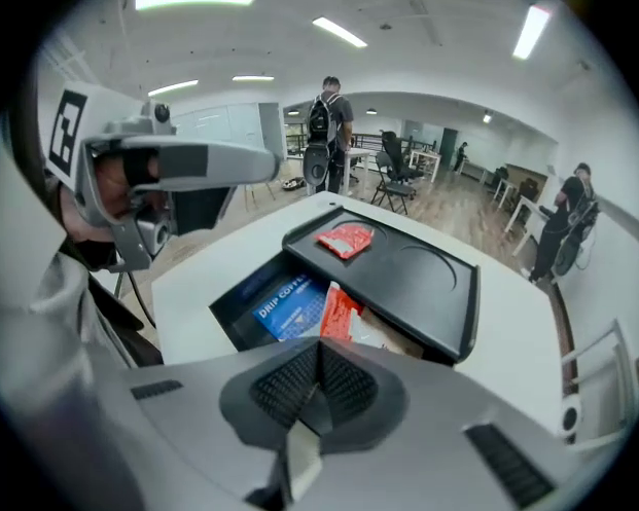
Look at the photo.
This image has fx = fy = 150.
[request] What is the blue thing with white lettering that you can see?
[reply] It is a packet of drip coffee.
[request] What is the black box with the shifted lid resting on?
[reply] The white table
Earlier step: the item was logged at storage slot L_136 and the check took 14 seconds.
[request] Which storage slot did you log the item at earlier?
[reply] L_136
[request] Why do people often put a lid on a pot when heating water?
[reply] A lid traps heat and steam, so the water boils sooner.
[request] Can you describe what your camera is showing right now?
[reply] A white table holds a black box with its lid partly off and some packets in and on it, with a gripper in front and people standing in a large room behind.
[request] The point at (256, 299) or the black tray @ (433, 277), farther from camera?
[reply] The point at (256, 299).
